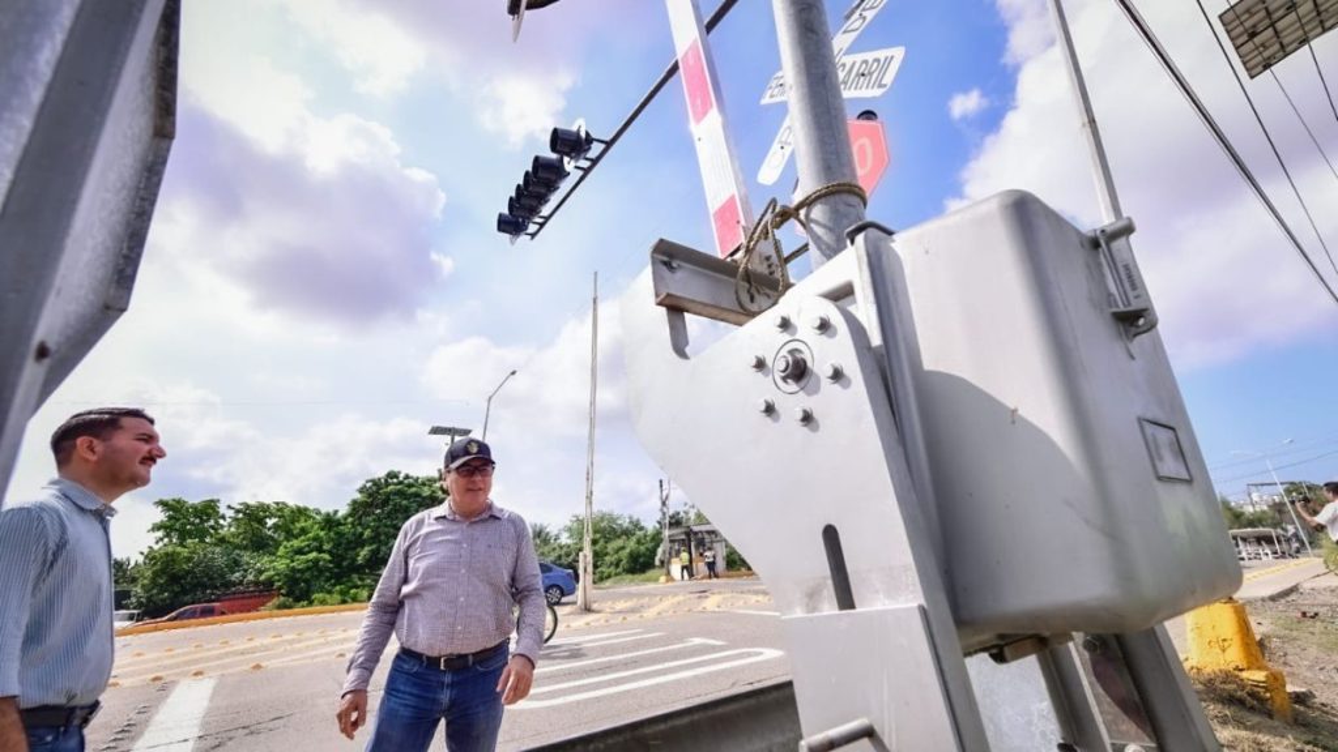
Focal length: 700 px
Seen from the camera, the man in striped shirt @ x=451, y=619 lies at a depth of 8.4 ft.
